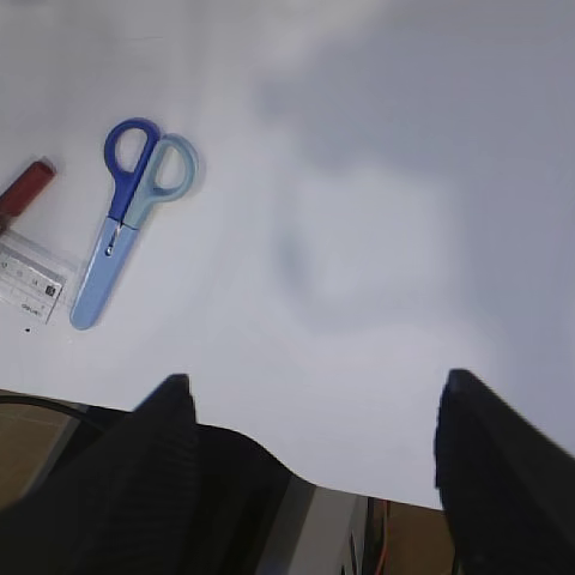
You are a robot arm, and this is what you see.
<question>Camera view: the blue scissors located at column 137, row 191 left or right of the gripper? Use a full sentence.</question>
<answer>With the gripper as reference, the blue scissors located at column 137, row 191 sits to the left.</answer>
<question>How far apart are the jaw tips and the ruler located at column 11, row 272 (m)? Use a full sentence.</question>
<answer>The distance from the fingertips to the ruler located at column 11, row 272 is 0.284 m.</answer>
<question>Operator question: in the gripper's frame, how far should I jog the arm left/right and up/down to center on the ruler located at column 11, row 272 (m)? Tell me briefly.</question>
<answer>Shift 0.170 m left and 0.073 m down.</answer>
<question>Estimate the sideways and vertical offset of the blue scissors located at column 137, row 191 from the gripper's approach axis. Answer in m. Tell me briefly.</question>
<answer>The gripper should go 0.091 m left and 0.022 m down.</answer>
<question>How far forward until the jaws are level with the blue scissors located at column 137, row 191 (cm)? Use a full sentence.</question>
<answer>To be level with the blue scissors located at column 137, row 191, the gripper must still advance 20.9 cm.</answer>
